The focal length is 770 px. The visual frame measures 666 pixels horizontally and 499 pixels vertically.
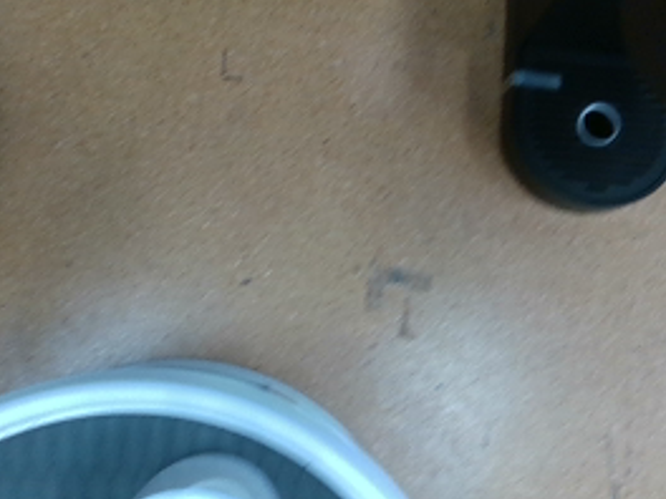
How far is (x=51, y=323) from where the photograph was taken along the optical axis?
0.515 m

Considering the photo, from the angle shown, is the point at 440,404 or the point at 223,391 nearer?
the point at 223,391

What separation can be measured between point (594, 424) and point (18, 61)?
1.536ft

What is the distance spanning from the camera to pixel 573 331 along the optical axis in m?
0.543

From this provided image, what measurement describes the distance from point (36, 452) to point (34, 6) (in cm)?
33.8

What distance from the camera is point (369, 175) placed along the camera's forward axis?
0.545m

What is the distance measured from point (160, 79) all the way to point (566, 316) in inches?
12.94

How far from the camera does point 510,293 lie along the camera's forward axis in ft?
1.780

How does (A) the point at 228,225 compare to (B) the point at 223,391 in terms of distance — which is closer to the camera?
(B) the point at 223,391

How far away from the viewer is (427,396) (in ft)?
1.736

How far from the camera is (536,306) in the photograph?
1.780 ft

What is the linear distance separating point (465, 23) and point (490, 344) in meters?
0.231

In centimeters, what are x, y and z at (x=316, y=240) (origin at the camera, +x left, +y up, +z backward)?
(1.1, 0.6, -53.6)

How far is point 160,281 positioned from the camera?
52.4 cm

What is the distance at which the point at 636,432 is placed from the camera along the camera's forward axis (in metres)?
0.537

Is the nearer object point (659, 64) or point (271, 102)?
point (659, 64)

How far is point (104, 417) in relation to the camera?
0.339 metres

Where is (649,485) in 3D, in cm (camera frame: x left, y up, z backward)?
(-21.6, -16.1, -53.4)

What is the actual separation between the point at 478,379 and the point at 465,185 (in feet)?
0.447

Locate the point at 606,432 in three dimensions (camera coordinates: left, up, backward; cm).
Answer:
(-18.8, -12.6, -53.6)

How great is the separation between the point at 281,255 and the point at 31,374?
183 mm
